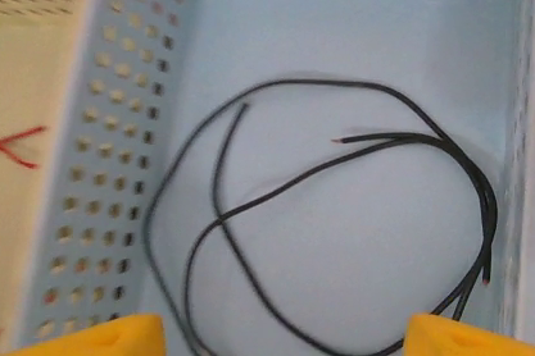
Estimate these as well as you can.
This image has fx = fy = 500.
Point to the blue basket, then give the depth in inches.
Answer:
(508,0), 10 inches
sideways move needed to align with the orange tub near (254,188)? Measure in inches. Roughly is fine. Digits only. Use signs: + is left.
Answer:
Not in view
